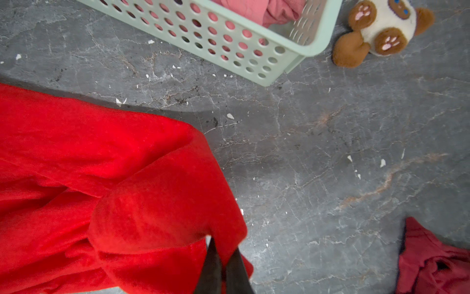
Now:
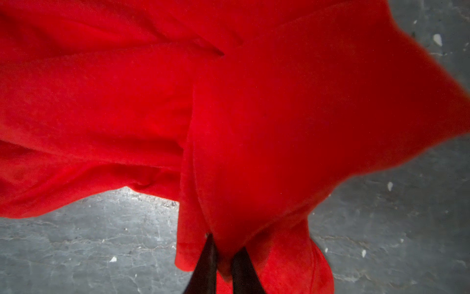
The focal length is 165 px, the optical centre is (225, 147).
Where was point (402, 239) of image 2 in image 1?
[266, 244]
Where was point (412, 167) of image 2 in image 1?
[250, 193]
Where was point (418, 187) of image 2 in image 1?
[260, 204]
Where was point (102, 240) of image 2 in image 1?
out of view
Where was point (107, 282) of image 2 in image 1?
out of view
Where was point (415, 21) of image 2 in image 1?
[212, 112]
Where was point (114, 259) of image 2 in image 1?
out of view
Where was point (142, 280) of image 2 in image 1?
out of view
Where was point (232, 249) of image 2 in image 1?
on the gripper
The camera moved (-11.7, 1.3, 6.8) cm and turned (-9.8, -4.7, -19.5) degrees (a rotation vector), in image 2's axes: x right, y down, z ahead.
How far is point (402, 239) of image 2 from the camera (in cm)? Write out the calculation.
In image 1: (266, 244)
Lens distortion: small, but non-square pixels can throw off triangulation
Depth ≈ 13.8 cm
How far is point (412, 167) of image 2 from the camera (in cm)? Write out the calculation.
In image 1: (250, 193)
Lens distortion: small
Corrected for the turn = (250, 193) rotated by (9.8, 4.7, 19.5) degrees = (251, 172)
Disparity in x = 251 − 412 = -161 px
Pixels from centre = 251 − 225 = 26 px
Depth = (focal length × move right − pixels from centre × move ahead) ÷ disparity = (165 × (-11.7) − 26 × 6.8) ÷ (-161) = (-1930.5 − 176.8) ÷ (-161) = -2107.3 ÷ (-161) = 13.1 cm
